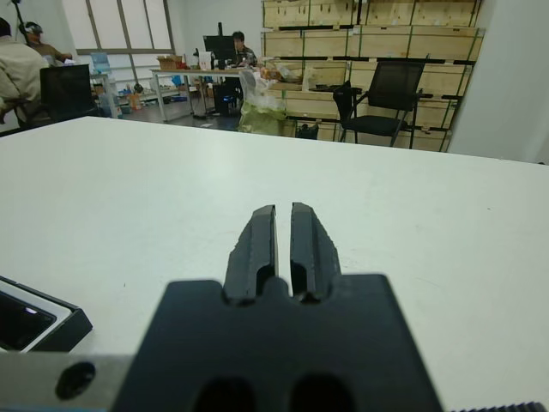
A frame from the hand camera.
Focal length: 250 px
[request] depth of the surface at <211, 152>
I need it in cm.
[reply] 50.4 centimeters.
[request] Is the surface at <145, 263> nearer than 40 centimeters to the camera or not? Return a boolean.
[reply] True
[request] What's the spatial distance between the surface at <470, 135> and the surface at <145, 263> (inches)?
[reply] 106.0 inches.
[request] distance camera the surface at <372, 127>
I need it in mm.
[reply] 2025 millimeters.
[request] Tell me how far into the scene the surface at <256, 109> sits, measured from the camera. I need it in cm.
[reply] 247.3 centimeters.
